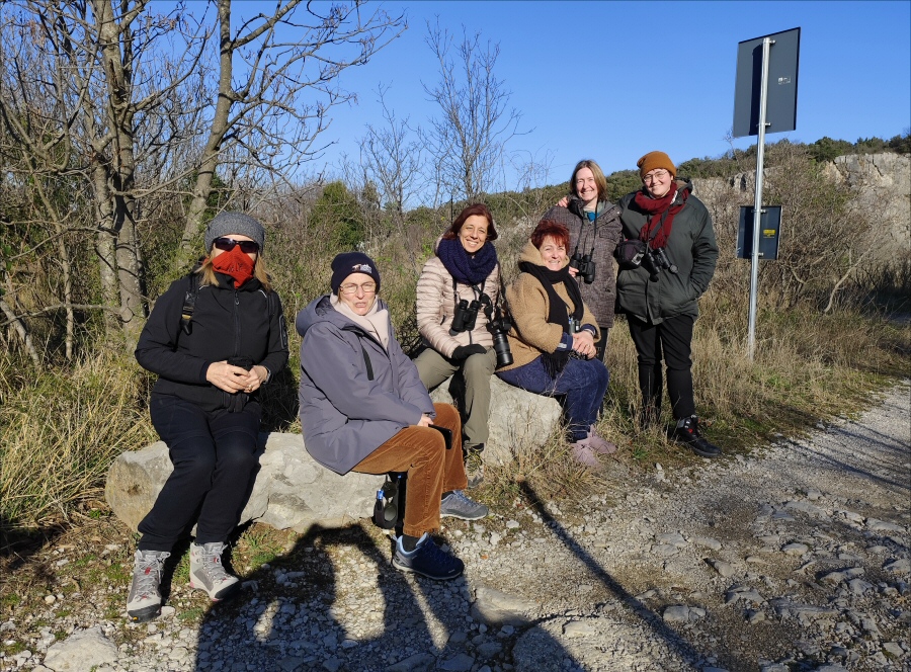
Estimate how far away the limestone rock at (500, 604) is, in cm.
278.7
